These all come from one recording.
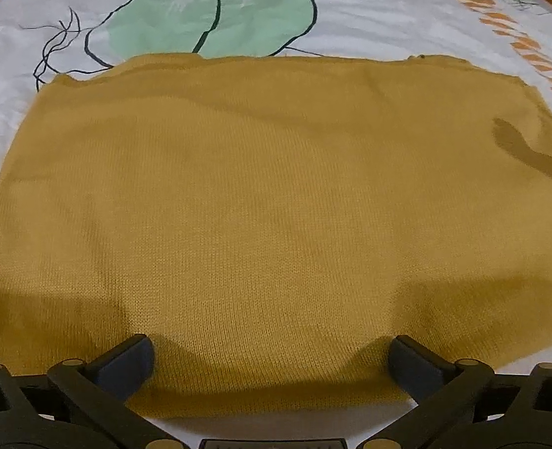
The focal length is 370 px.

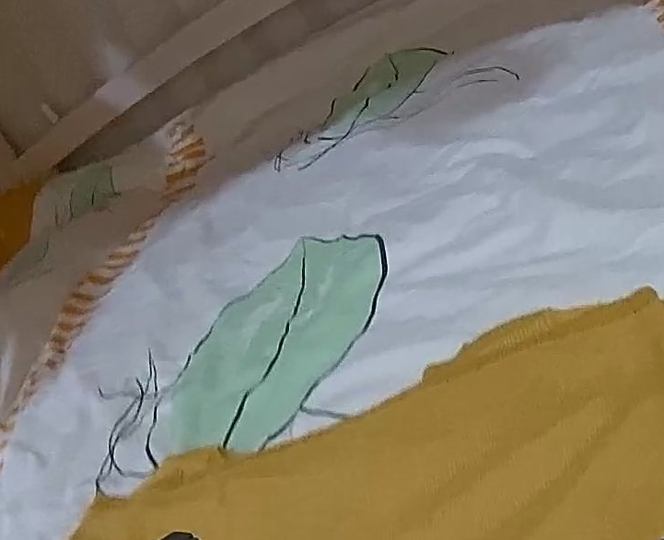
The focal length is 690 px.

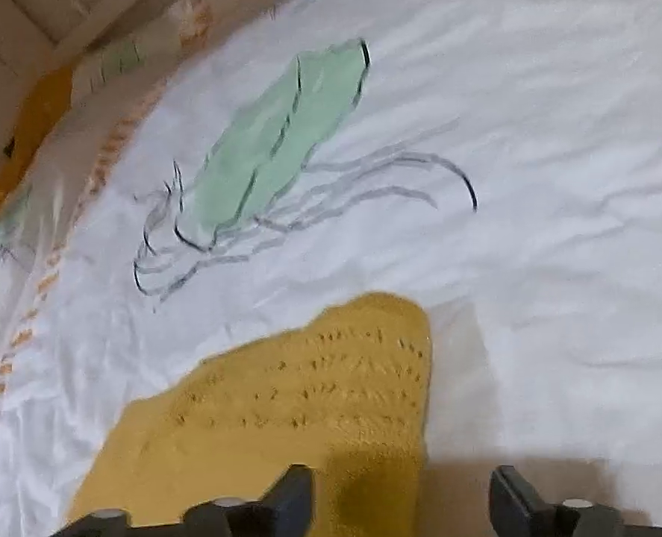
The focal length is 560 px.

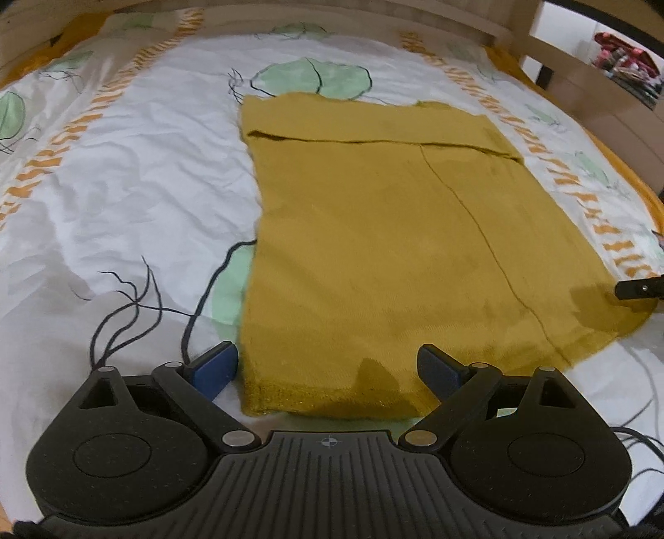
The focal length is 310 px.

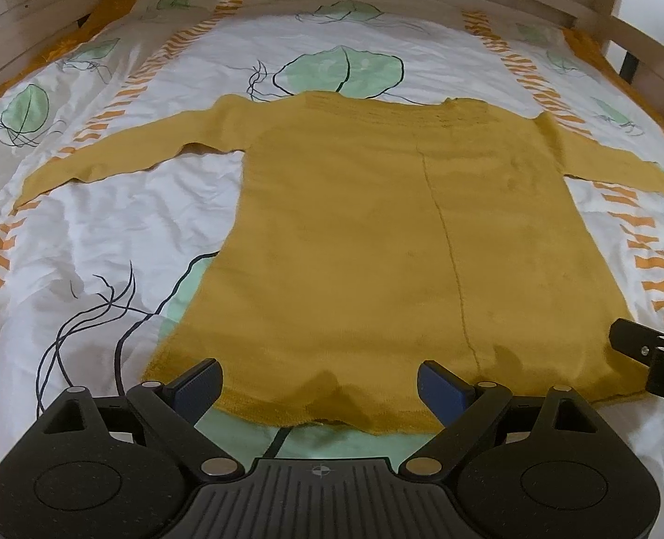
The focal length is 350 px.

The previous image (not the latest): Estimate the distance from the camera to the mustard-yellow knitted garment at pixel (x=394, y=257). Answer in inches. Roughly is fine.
9

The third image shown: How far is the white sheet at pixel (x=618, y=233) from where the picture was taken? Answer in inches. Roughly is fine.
8

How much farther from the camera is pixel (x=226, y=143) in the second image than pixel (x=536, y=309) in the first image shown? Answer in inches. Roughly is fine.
40

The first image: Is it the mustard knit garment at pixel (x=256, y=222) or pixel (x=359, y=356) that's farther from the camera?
mustard knit garment at pixel (x=256, y=222)

